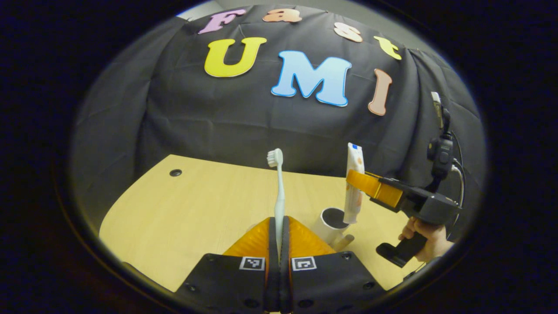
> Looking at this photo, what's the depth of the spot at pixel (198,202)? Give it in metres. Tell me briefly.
0.385 m, roughly.
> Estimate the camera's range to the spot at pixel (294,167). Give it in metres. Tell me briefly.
Somewhere near 0.812 m.
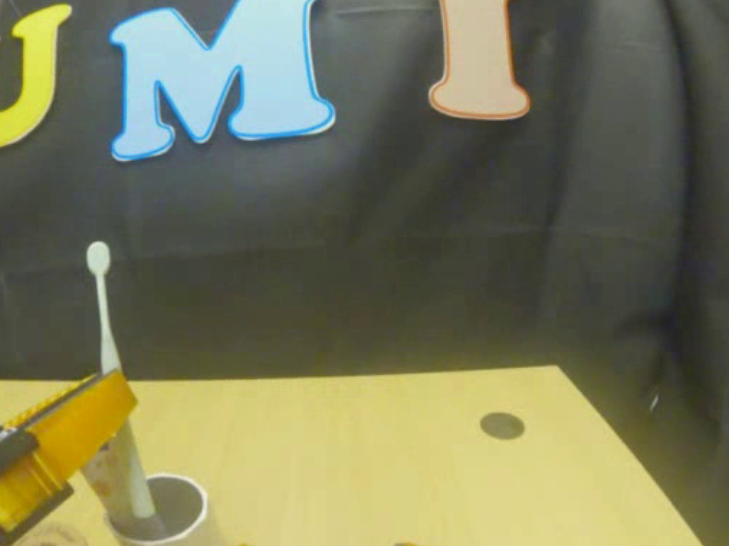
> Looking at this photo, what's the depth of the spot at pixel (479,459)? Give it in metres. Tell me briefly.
0.429 m, roughly.
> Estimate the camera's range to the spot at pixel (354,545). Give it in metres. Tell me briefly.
Somewhere near 0.316 m.
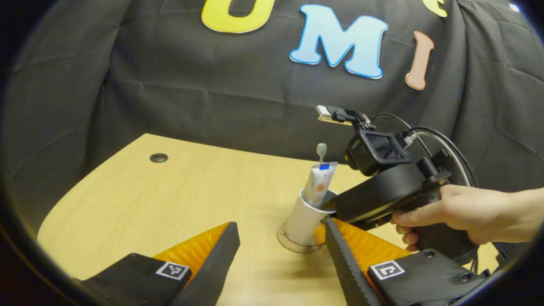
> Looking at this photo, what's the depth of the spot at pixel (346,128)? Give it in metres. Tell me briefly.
0.804 m, roughly.
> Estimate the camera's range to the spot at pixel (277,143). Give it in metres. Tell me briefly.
Somewhere near 0.817 m.
